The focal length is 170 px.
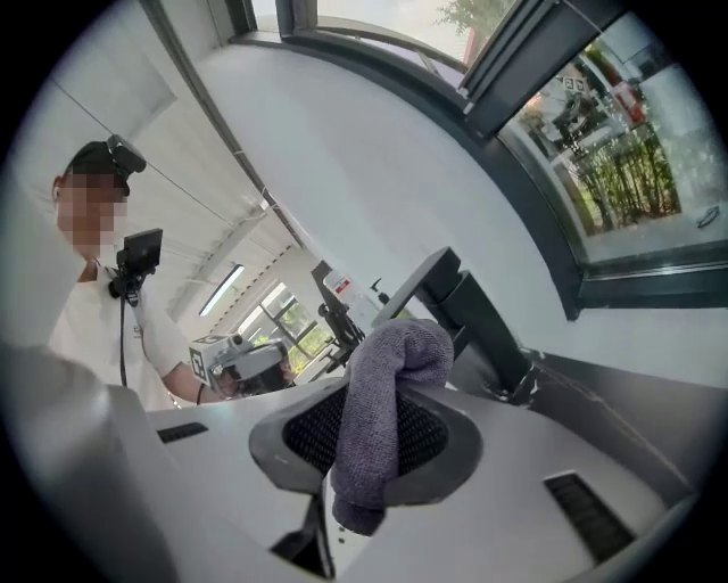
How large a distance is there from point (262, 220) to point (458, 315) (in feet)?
9.585

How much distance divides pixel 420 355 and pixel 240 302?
16.417 feet

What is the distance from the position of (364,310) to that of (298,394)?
188.8 centimetres

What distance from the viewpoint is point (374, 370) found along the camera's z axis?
9.0 cm

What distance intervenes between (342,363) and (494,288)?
224.4 centimetres

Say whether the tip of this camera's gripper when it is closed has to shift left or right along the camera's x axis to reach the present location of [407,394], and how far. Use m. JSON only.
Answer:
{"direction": "right", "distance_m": 0.028}

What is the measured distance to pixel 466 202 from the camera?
1.054 feet

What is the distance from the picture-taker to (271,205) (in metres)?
2.141

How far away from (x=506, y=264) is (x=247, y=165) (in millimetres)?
2373

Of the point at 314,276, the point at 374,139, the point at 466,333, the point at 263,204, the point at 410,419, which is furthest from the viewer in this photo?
the point at 314,276

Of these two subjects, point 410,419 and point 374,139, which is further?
point 374,139

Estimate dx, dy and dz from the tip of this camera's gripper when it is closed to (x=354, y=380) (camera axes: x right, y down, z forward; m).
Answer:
(0.000, -0.005, -0.019)

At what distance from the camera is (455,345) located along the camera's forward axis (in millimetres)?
135

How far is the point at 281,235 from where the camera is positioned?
329.4cm

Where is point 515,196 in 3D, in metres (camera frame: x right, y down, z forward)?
(0.366, -0.240, 0.312)

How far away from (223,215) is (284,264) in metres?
2.252

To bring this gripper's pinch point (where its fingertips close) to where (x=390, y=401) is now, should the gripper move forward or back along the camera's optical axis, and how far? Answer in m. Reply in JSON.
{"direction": "back", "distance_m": 0.027}

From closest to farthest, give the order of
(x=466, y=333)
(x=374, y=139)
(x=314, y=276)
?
(x=466, y=333), (x=374, y=139), (x=314, y=276)

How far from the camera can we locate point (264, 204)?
6.704ft

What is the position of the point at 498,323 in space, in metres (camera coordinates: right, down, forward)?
(0.128, 0.030, 0.143)

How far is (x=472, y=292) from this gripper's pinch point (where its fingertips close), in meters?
0.119

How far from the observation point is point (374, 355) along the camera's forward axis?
96 mm

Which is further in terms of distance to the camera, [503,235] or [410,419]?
[503,235]

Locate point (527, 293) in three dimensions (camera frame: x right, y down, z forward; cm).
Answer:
(41.9, -0.1, 35.5)

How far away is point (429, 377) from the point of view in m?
0.102

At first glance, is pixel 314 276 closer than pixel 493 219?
No

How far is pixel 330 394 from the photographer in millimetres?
79
